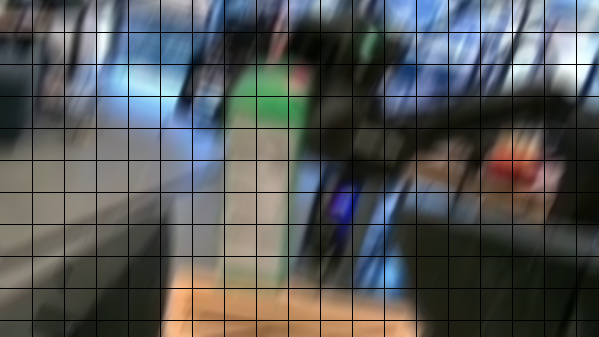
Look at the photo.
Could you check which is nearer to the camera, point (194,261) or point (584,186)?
point (584,186)
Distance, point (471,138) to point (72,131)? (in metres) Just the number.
3.78
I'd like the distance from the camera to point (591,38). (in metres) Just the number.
3.56
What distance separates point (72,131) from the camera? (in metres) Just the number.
3.76
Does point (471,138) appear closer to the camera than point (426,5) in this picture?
yes
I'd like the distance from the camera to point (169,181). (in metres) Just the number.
3.33
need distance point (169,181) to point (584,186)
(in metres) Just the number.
3.02
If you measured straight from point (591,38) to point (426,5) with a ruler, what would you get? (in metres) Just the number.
1.13
